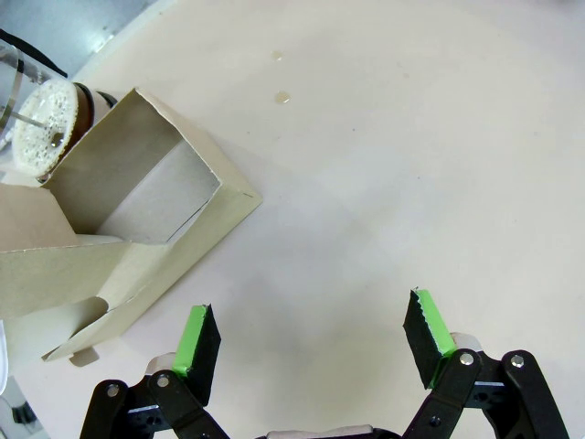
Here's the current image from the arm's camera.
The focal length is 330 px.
(1) distance camera point (498, 54)
Use cm. No need to be exact. Reply in plain English.
Solution: Looking through the camera, point (498, 54) is about 22 centimetres away.
(2) distance camera the open cardboard box at (138, 220)
Use cm. No need to be exact. Reply in plain English.
Solution: Looking through the camera, the open cardboard box at (138, 220) is about 26 centimetres away.
(3) distance camera point (164, 215)
Use cm. No need to be exact. Reply in plain English.
Solution: Looking through the camera, point (164, 215) is about 26 centimetres away.
(4) distance camera the press pot at (46, 128)
Use cm. No need to be exact. Reply in plain English.
Solution: Looking through the camera, the press pot at (46, 128) is about 18 centimetres away.
(5) distance camera point (541, 315)
Use cm. No need to be exact. Reply in plain English.
Solution: Looking through the camera, point (541, 315) is about 21 centimetres away.
(6) distance camera point (567, 118)
Use cm. No need to be exact. Reply in plain English.
Solution: Looking through the camera, point (567, 118) is about 21 centimetres away.
(7) Tell me how far it is between the open cardboard box at (138, 220) and the press pot at (46, 128). Use cm. No need to be exact. Reply in plain English.
Solution: The Euclidean distance from the open cardboard box at (138, 220) to the press pot at (46, 128) measures 11 centimetres.
